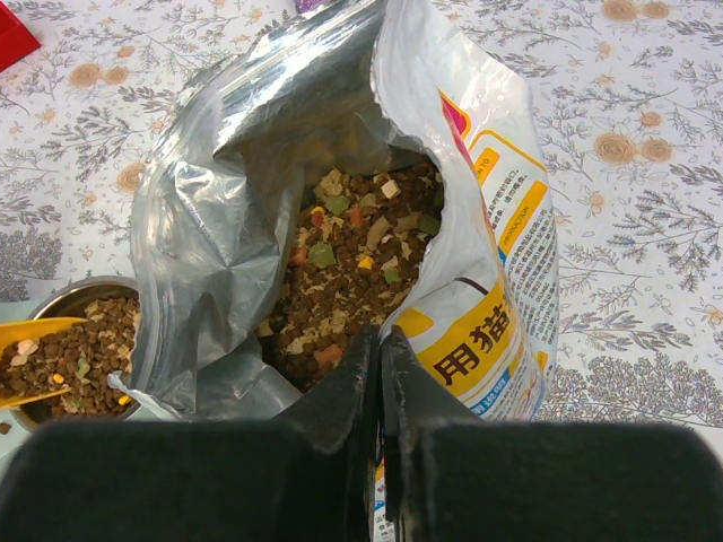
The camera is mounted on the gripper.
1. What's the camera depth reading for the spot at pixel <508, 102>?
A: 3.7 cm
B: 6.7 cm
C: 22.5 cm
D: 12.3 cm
C
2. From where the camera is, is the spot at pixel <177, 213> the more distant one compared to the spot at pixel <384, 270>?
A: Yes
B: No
B
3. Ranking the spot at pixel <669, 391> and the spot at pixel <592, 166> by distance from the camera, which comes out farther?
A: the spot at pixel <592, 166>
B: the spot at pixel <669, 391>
A
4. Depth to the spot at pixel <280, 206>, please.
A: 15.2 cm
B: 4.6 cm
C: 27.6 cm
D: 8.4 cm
C
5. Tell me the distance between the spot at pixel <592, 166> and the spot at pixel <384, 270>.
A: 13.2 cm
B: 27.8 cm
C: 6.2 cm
B
